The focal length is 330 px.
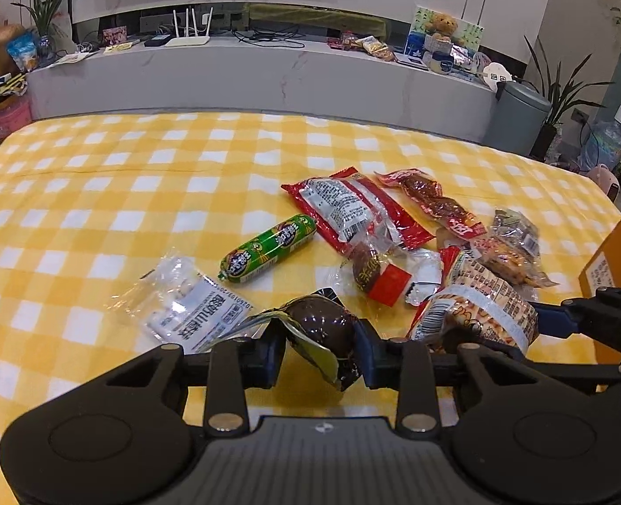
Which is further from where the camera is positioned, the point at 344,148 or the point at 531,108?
the point at 531,108

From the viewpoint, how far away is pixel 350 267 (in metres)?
0.259

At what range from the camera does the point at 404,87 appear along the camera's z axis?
1.296 meters

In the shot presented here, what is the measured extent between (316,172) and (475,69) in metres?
1.479

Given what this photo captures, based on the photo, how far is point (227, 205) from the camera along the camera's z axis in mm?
294

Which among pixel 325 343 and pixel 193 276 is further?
pixel 193 276

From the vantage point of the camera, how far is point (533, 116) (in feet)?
3.652

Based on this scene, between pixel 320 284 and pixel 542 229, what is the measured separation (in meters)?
0.301

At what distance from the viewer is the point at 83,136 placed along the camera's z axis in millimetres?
367

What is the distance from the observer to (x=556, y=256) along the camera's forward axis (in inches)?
12.02

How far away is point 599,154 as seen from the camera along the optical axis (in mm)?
1464

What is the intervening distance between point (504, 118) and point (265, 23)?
1.246m

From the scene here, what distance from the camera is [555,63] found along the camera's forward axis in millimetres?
1286

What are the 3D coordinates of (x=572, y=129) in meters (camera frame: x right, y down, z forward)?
(1.752, -0.833, 1.579)

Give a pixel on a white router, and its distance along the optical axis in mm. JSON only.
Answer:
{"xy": [188, 39], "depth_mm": 1203}

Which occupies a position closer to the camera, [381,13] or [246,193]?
[246,193]

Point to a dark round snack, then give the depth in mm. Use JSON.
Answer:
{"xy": [319, 328], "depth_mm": 139}

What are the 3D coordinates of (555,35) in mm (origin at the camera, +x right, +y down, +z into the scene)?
(1367, -1235, 1158)

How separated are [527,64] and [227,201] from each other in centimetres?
194.8
